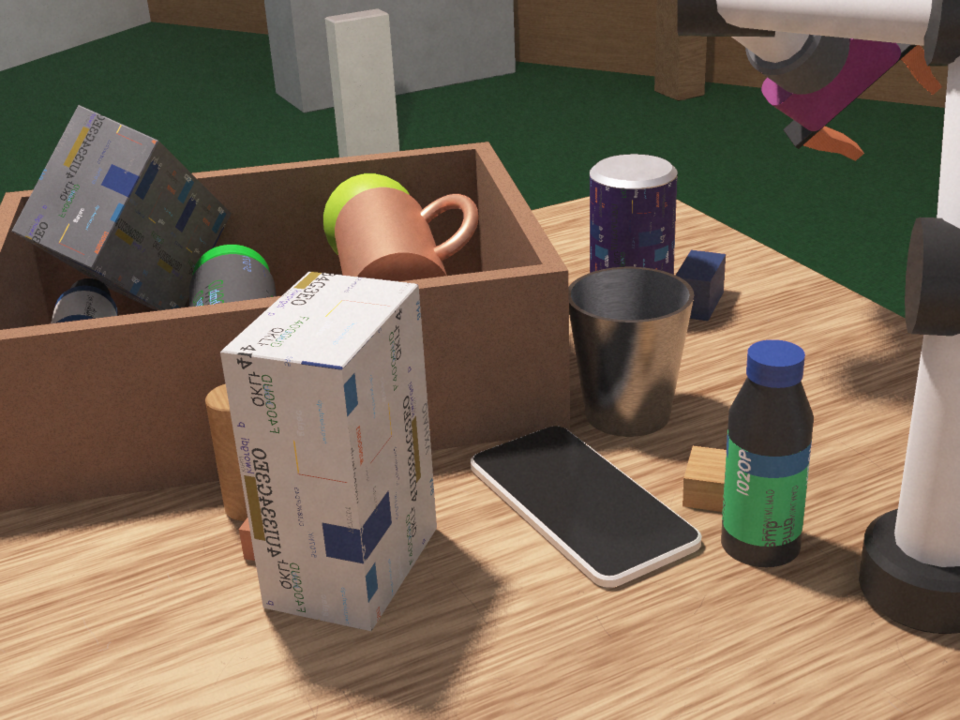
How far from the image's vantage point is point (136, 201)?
0.804m

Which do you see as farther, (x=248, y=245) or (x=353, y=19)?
(x=353, y=19)

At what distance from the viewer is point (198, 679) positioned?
2.087 ft

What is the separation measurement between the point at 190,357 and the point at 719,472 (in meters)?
0.331

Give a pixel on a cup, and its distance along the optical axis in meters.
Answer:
(629,350), 0.779 meters

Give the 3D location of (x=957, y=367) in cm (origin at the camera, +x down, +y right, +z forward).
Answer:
(0.4, 22.7, 58.1)

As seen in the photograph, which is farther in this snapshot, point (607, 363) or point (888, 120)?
point (888, 120)

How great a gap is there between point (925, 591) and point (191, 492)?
17.52 inches

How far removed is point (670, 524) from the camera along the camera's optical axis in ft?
2.364

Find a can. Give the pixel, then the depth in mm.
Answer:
[633,213], 908 mm

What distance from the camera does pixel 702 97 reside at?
349.3cm

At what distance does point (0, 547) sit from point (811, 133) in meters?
0.636

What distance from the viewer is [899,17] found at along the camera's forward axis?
0.606m

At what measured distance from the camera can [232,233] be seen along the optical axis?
979 millimetres

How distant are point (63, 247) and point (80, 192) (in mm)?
38

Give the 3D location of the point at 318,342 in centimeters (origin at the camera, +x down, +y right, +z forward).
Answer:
(-0.9, -8.0, 60.6)

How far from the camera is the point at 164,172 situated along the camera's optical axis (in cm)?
82.4

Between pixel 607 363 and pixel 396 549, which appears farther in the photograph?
pixel 607 363

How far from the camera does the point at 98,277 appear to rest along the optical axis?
863 mm
